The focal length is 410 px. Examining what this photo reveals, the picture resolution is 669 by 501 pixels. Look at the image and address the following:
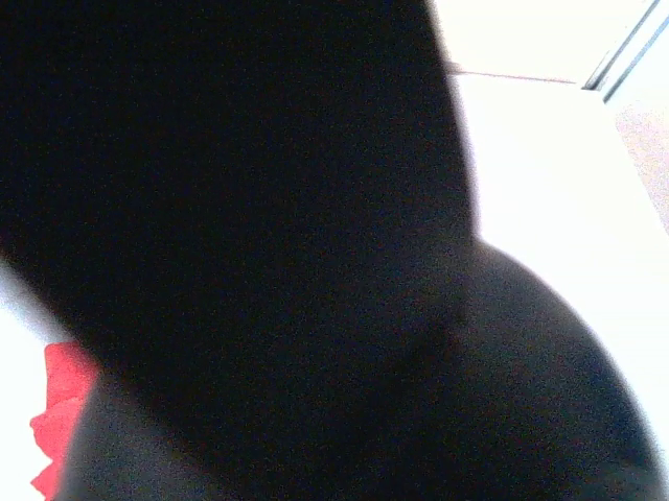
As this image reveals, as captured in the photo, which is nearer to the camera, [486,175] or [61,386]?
[61,386]

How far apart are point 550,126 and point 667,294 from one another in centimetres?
20.1

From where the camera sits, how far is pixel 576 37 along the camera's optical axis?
17.66 inches

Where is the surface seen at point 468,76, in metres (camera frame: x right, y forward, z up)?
(0.156, 0.467, 0.199)

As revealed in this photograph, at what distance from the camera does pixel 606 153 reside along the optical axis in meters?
0.420

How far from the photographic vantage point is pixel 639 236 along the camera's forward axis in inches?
14.32

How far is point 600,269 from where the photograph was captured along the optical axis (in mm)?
339

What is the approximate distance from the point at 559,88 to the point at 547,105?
1.73 inches

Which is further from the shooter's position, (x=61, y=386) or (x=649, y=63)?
(x=649, y=63)

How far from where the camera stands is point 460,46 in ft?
1.503

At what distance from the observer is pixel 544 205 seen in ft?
1.222

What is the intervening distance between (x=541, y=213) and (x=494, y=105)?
146 millimetres

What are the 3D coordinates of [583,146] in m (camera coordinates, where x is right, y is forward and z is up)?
(0.261, 0.423, 0.108)

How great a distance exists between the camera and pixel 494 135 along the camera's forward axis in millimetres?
418

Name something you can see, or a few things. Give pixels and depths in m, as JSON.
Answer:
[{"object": "red scrap", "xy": [63, 403], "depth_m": 0.244}]

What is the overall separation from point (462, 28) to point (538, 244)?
0.256 metres

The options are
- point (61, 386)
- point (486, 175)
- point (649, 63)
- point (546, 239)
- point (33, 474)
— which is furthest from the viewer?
point (649, 63)

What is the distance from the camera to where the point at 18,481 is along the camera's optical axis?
0.223 metres
